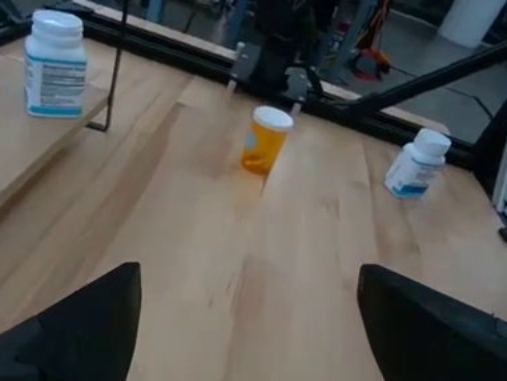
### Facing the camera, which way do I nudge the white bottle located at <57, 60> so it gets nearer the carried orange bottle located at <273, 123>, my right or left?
Left.

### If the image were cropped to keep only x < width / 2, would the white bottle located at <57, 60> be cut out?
No.

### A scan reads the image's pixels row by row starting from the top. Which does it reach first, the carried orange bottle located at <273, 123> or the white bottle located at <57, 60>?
The white bottle.

